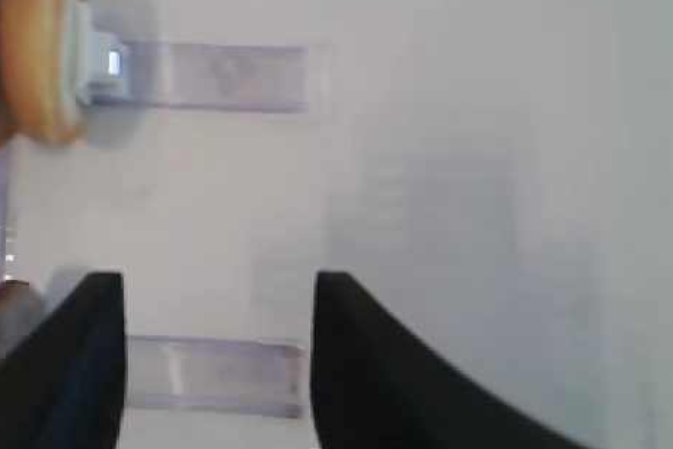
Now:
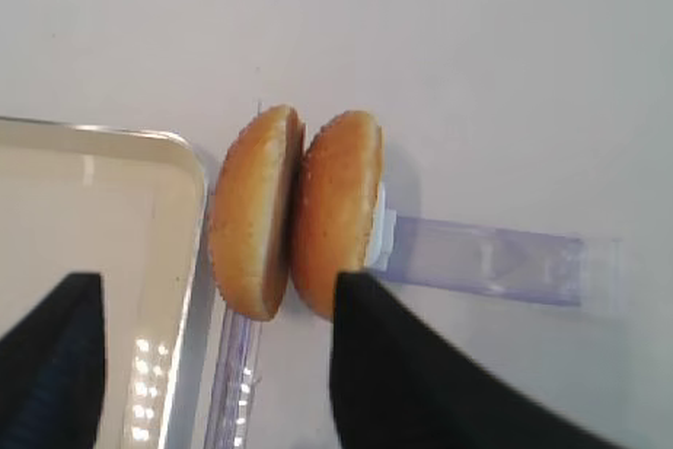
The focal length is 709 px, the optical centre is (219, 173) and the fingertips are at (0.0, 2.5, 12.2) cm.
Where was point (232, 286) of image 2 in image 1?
out of view
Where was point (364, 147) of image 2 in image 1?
out of view
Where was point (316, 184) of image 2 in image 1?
[3, 7]
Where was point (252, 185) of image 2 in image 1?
out of view
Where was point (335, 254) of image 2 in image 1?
[27, 75]
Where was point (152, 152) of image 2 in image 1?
out of view
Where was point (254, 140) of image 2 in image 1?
out of view
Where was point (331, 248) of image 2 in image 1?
[22, 69]
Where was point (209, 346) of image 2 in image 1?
out of view
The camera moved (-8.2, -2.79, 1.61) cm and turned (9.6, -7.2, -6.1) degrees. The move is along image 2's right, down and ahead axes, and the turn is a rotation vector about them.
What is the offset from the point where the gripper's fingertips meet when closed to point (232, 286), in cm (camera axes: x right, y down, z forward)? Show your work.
Same point in image 1: out of view, so can't triangulate
Estimated depth ~ 27.4 cm
Right of the camera = (x - centre x) * depth / focal length = (232 - 219) * 27.4 / 709 = 0.5 cm
Down from the camera = (y - centre y) * depth / focal length = (286 - 173) * 27.4 / 709 = 4.4 cm
From the fingertips = (right, down, depth) - fingertips = (0.5, 4.4, 27.4) - (0.0, 2.5, 12.2) = (0.5, 1.9, 15.2) cm
If I closed now, would that point be between the fingertips? no
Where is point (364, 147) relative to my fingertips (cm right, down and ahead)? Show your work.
Same point in image 1: out of view, so can't triangulate
Estimated depth ~ 27.9 cm
Right of the camera = (x - centre x) * depth / focal length = (364 - 219) * 27.9 / 709 = 5.7 cm
Down from the camera = (y - centre y) * depth / focal length = (147 - 173) * 27.9 / 709 = -1.0 cm
From the fingertips = (right, down, depth) - fingertips = (5.7, -1.0, 27.9) - (0.0, 2.5, 12.2) = (5.7, -3.5, 15.7) cm
If I closed now, would that point be between the fingertips? no
